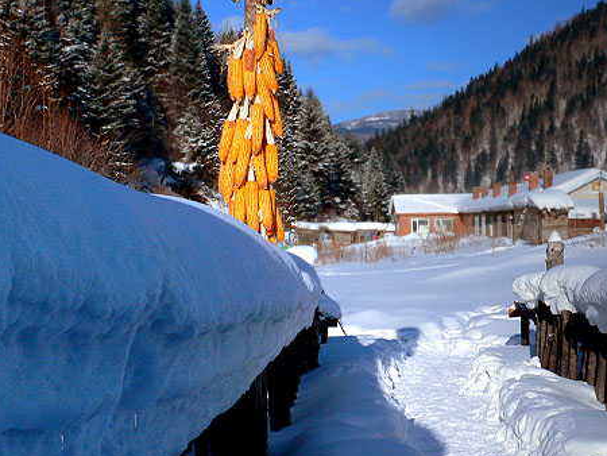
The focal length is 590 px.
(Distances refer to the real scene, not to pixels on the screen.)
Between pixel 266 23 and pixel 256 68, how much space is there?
1.86 ft

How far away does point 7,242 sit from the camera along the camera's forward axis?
1056 mm

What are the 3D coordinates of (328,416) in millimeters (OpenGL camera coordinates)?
(216, -1504, -4923)

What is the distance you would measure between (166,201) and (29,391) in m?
1.20

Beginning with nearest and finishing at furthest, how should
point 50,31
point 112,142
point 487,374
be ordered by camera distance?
point 487,374 < point 112,142 < point 50,31

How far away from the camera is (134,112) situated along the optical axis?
33.6 meters

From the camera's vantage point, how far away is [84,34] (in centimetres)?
3187

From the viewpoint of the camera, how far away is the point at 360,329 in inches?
462

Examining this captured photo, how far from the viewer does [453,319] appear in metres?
13.0

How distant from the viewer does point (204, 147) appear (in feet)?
117

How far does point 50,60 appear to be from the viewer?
2626 centimetres

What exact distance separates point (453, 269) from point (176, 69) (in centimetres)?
2799

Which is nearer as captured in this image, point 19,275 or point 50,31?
point 19,275

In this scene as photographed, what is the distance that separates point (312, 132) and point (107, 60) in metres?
22.6

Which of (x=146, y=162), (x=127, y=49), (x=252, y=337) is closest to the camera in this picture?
(x=252, y=337)

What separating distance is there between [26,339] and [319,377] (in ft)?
20.1

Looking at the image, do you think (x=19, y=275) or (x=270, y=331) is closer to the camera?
(x=19, y=275)

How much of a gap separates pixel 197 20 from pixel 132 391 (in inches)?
2258

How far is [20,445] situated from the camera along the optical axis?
3.93 feet

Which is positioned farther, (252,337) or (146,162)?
(146,162)

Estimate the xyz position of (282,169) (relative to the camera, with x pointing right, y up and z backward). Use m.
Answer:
(-0.99, 2.93, -29.26)

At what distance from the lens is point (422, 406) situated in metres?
6.68

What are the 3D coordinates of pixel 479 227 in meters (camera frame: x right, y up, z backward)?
(14.62, 0.05, -47.87)
